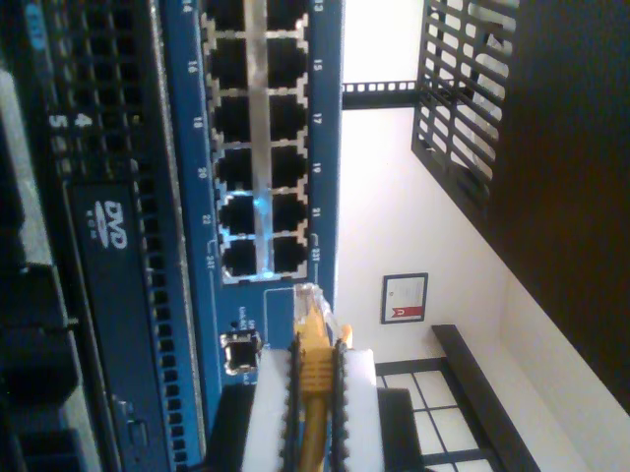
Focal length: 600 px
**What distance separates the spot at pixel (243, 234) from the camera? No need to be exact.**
17 cm.

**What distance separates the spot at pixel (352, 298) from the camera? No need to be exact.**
421 cm.

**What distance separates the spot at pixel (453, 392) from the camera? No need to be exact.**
424 cm.

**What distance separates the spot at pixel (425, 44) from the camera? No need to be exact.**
56 cm.

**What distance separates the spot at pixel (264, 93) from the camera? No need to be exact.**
15 cm.

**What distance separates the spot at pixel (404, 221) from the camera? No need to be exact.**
385 cm.

